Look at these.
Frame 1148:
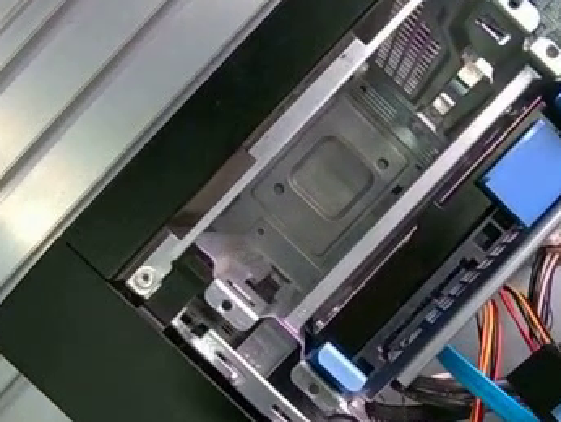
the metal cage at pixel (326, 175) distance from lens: 0.347 m
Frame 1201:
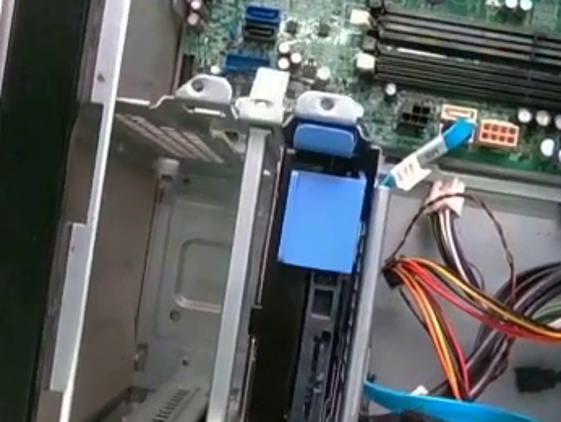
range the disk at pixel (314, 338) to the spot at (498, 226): 0.178 m
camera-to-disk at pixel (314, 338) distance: 0.182 m
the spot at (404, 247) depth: 0.324 m
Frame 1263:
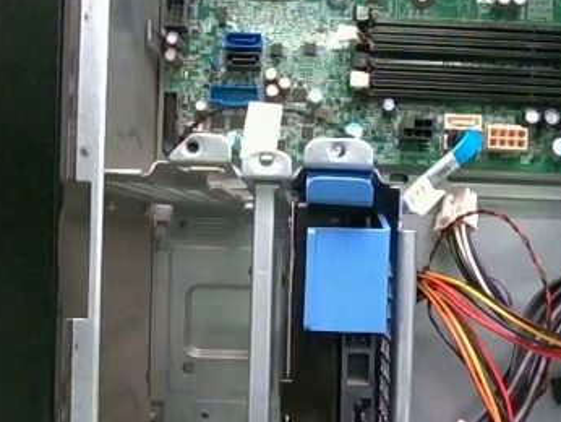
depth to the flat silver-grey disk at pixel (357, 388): 0.163 m
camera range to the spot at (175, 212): 0.320 m
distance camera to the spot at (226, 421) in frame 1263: 0.312 m
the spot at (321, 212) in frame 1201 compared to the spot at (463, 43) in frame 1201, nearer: The spot at (321, 212) in frame 1201
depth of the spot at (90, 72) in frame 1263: 0.155 m
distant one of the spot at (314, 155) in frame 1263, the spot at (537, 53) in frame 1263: The spot at (537, 53) in frame 1263
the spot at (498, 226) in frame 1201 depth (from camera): 0.325 m
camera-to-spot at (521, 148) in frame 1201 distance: 0.316 m
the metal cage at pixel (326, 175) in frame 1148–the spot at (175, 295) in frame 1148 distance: 0.179 m
